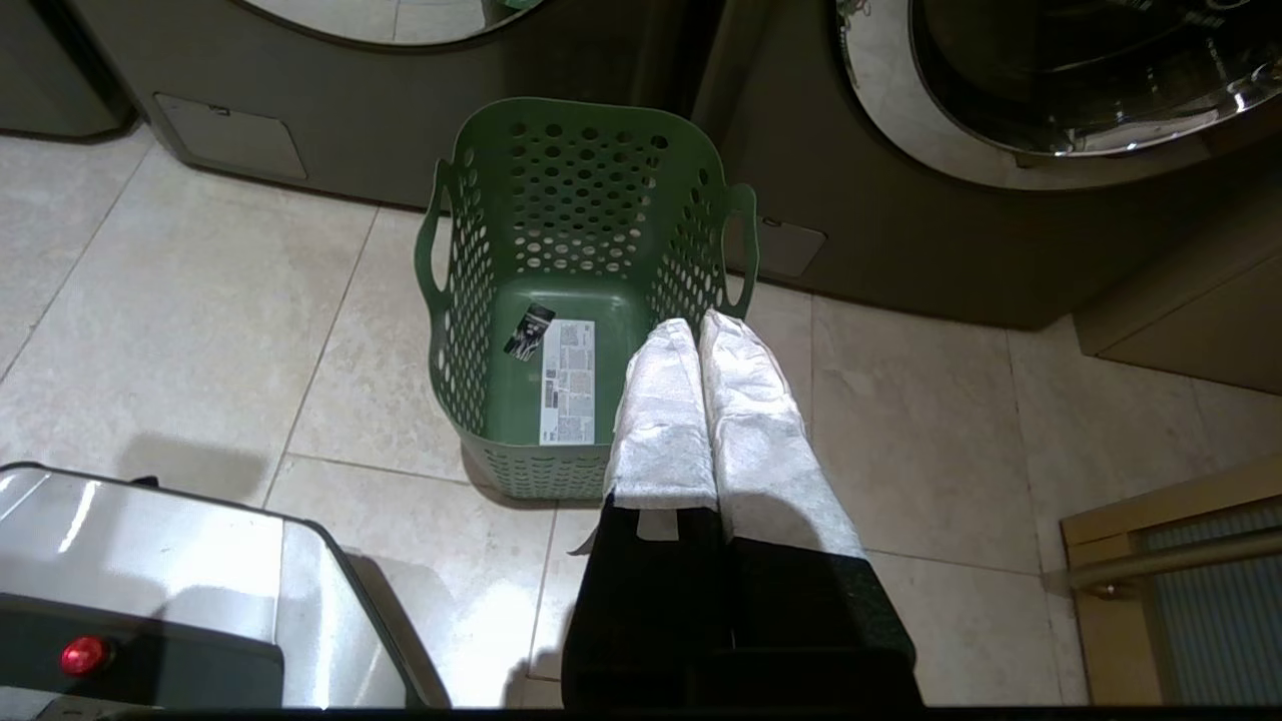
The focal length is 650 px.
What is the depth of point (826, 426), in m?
0.92
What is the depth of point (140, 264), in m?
0.86
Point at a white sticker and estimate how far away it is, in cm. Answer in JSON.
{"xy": [569, 381], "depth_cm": 89.0}
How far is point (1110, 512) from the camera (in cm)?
83.2
